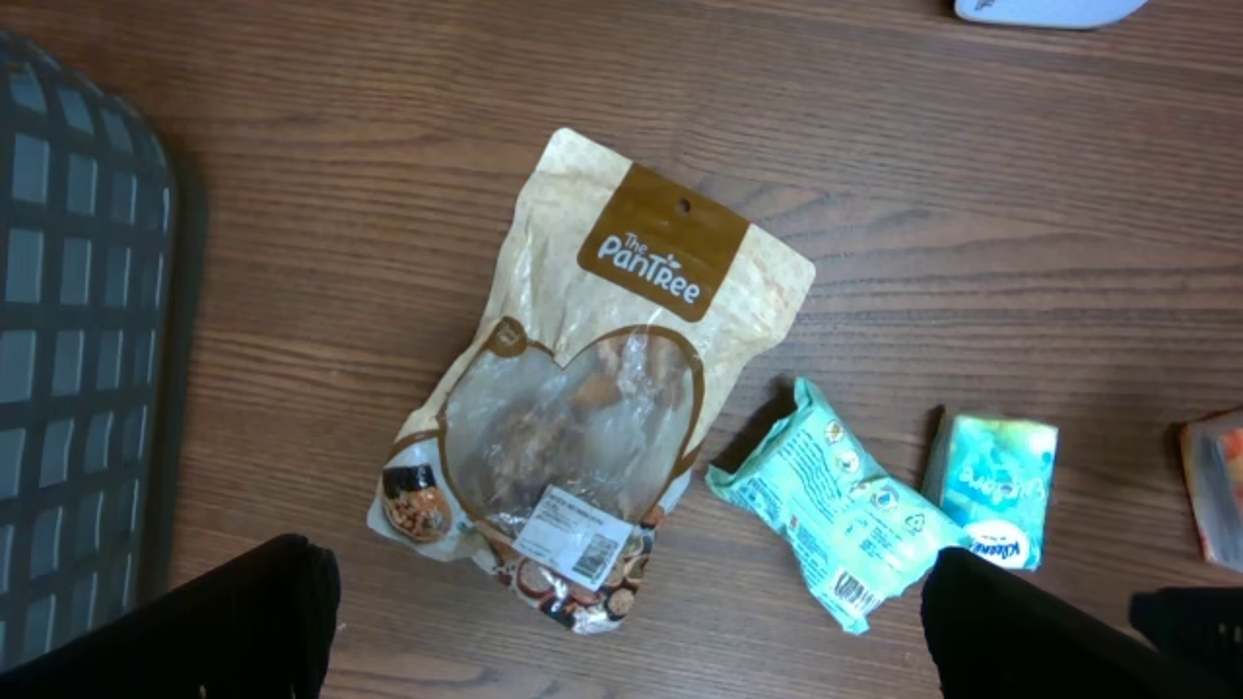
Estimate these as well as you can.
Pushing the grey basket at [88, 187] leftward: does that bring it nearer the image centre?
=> No
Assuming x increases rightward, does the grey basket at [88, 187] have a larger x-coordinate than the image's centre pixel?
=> No
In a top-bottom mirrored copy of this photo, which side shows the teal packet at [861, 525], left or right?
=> Right
